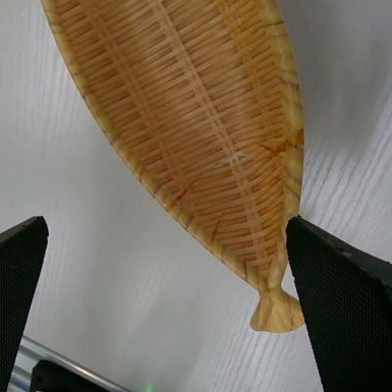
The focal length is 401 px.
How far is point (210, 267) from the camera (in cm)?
26.0
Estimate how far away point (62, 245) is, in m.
0.30
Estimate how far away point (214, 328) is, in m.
0.28
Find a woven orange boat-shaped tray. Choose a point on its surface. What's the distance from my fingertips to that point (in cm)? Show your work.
Where the fingertips would meet: at (163, 224), depth ≈ 14.9 cm
Woven orange boat-shaped tray: at (174, 75), depth ≈ 21.5 cm
Forward = object depth - fingertip depth = 21.5 - 14.9 = 6.6 cm
Right of the fingertips ≈ 0.4 cm
Down from the fingertips ≈ -7.1 cm
Total distance = √(forward² + right² + down²) = √(6.6² + 0.4² + (-7.1)²) = 9.7 cm
